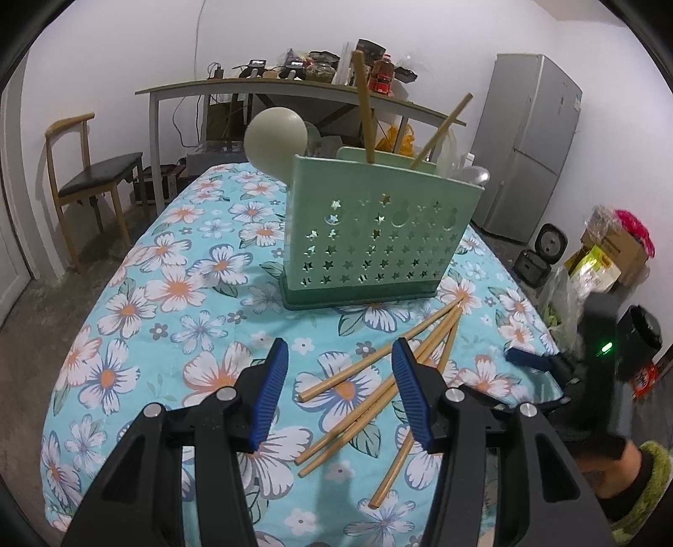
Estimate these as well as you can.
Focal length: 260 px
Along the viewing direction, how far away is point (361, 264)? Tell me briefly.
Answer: In camera coordinates, point (361, 264) has a depth of 23.7 cm.
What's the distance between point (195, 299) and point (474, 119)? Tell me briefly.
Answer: Measured in 3D, the distance from point (195, 299) to point (474, 119) is 254.0 cm.
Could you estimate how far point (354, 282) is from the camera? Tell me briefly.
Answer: The camera is separated from point (354, 282) by 25.0 cm.
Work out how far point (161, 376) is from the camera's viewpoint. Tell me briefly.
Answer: Point (161, 376) appears at a camera distance of 15.7 cm.
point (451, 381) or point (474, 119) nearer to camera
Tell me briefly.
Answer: Of point (474, 119) and point (451, 381), the one nearer the lens is point (451, 381).
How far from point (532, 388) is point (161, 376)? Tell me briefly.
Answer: The estimated distance from point (532, 388) to point (161, 376) is 35.4 cm.
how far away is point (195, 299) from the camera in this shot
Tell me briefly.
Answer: From the lens, point (195, 299) is about 22.2 cm away.
